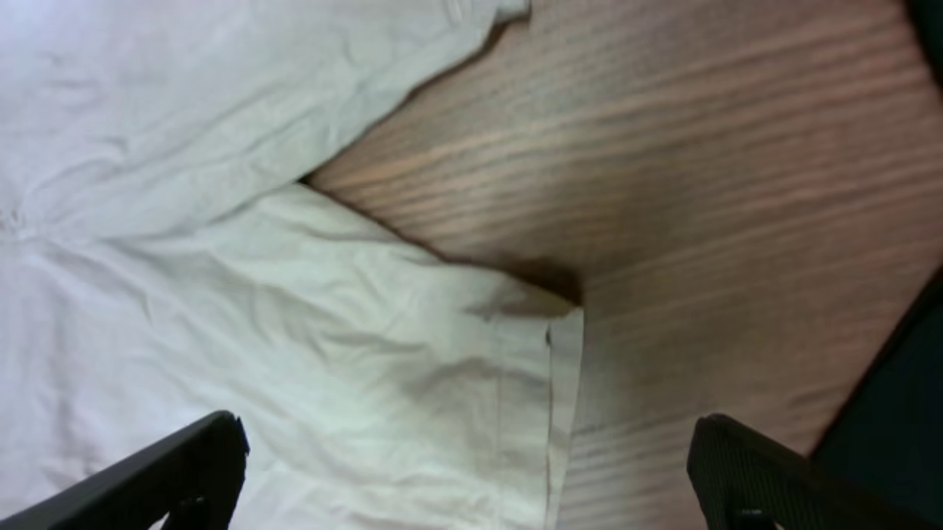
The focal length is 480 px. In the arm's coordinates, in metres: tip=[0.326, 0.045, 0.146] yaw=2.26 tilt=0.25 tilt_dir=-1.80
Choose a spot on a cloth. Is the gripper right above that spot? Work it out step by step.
Cloth: pixel (208, 293)
Spot straight below the gripper: (516, 264)
Error right in the picture ≈ -0.181 m
Error up in the picture ≈ -0.027 m
Picture right, in the arm's axes = (cos(yaw), sin(yaw)) = (cos(2.26), sin(2.26)) = (-0.636, 0.772)
Picture up, in the arm's axes = (-sin(yaw), cos(yaw)) = (-0.772, -0.636)
Move = error right × picture right + error up × picture up = -0.181 × (-0.636, 0.772) + (-0.027) × (-0.772, -0.636) = (0.136, -0.123) m
Goal = tip + move = (0.326, 0.045) + (0.136, -0.123) = (0.462, -0.078) m
Distance to move = √(0.136² + (-0.123)²) = 0.183 m
Lined up (within 0.02 m)? 0.183 ≥ 0.02, so no
